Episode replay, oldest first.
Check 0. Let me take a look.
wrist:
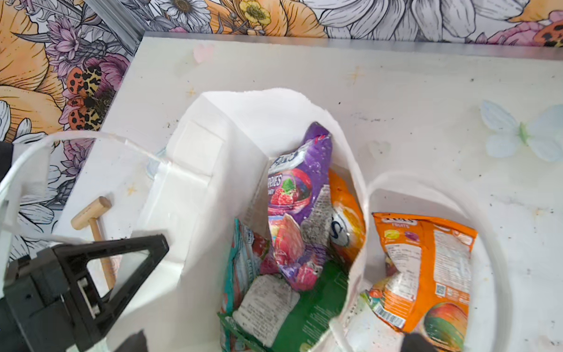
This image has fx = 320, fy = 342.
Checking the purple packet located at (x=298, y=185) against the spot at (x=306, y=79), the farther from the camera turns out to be the spot at (x=306, y=79).
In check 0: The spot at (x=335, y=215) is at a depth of thirty centimetres.
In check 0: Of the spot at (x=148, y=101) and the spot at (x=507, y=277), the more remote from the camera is the spot at (x=148, y=101).
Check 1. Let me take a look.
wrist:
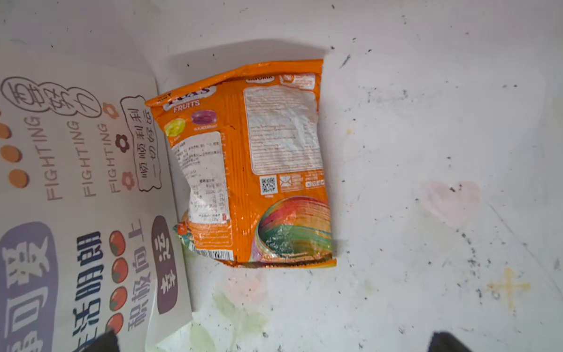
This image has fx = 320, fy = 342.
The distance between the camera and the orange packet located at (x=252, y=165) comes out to twenty-one centimetres.
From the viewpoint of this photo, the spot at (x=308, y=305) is twenty-six centimetres away.
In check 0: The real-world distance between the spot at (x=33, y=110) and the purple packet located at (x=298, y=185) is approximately sixty-two centimetres.
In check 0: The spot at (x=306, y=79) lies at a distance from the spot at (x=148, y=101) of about thirty-five centimetres.
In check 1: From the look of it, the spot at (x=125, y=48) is twenty-nine centimetres from the camera.
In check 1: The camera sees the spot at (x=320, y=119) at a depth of twenty-five centimetres.
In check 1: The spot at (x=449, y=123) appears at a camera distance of twenty-two centimetres.
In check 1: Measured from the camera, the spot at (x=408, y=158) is twenty-three centimetres away.
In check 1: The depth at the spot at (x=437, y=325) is twenty-four centimetres.
